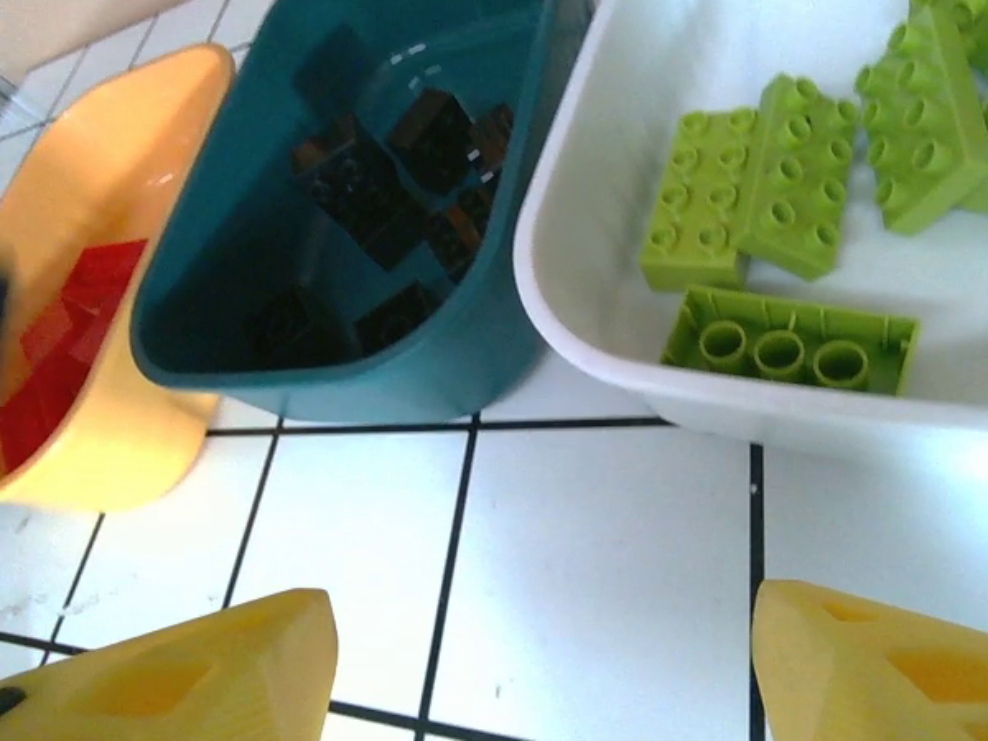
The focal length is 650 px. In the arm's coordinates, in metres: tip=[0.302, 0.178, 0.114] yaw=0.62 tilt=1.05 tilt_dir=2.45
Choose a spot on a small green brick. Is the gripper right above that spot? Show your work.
Small green brick: pixel (931, 155)
Spot straight below the gripper: (699, 683)
Offset right in the picture ≈ 0.091 m
Offset up in the picture ≈ 0.128 m
Picture right, in the arm's axes = (cos(yaw), sin(yaw)) = (cos(0.62), sin(0.62)) = (0.814, 0.581)
Picture up, in the arm's axes = (-sin(yaw), cos(yaw)) = (-0.581, 0.814)
Move = offset right * picture right + offset up * picture up = 0.091 * (0.814, 0.581) + 0.128 * (-0.581, 0.814) = (0.000, 0.157) m
Goal = tip + move = (0.302, 0.178) + (0.000, 0.157) = (0.302, 0.335) m
Length of the move = sqrt(0.000^2 + 0.157^2) = 0.157 m
Lined up (within 0.02 m)? 0.157 >= 0.02, so no
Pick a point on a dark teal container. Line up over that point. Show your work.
Dark teal container: pixel (341, 45)
Spot straight below the gripper: (699, 683)
Offset right in the picture ≈ -0.131 m
Offset up in the picture ≈ 0.306 m
Picture right, in the arm's axes = (cos(yaw), sin(yaw)) = (cos(0.62), sin(0.62)) = (0.814, 0.581)
Picture up, in the arm's axes = (-sin(yaw), cos(yaw)) = (-0.581, 0.814)
Move = offset right * picture right + offset up * picture up = -0.131 * (0.814, 0.581) + 0.306 * (-0.581, 0.814) = (-0.284, 0.173) m
Goal = tip + move = (0.302, 0.178) + (-0.284, 0.173) = (0.018, 0.351) m
Length of the move = sqrt((-0.284)^2 + 0.173^2) = 0.333 m
Lined up already (within 0.02 m)? 0.333 >= 0.02, so no
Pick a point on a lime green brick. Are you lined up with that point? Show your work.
Lime green brick: pixel (689, 249)
Spot straight below the gripper: (699, 683)
Offset right in the picture ≈ 0.021 m
Offset up in the picture ≈ 0.124 m
Picture right, in the arm's axes = (cos(yaw), sin(yaw)) = (cos(0.62), sin(0.62)) = (0.814, 0.581)
Picture up, in the arm's axes = (-sin(yaw), cos(yaw)) = (-0.581, 0.814)
Move = offset right * picture right + offset up * picture up = 0.021 * (0.814, 0.581) + 0.124 * (-0.581, 0.814) = (-0.055, 0.113) m
Goal = tip + move = (0.302, 0.178) + (-0.055, 0.113) = (0.247, 0.291) m
Length of the move = sqrt((-0.055)^2 + 0.113^2) = 0.126 m
Lined up (within 0.02 m)? 0.126 >= 0.02, so no
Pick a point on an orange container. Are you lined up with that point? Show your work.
Orange container: pixel (101, 180)
Spot straight below the gripper: (699, 683)
Offset right in the picture ≈ -0.313 m
Offset up in the picture ≈ 0.292 m
Picture right, in the arm's axes = (cos(yaw), sin(yaw)) = (cos(0.62), sin(0.62)) = (0.814, 0.581)
Picture up, in the arm's axes = (-sin(yaw), cos(yaw)) = (-0.581, 0.814)
Move = offset right * picture right + offset up * picture up = -0.313 * (0.814, 0.581) + 0.292 * (-0.581, 0.814) = (-0.424, 0.056) m
Goal = tip + move = (0.302, 0.178) + (-0.424, 0.056) = (-0.122, 0.234) m
Length of the move = sqrt((-0.424)^2 + 0.056^2) = 0.428 m
Lined up (within 0.02 m)? 0.428 >= 0.02, so no
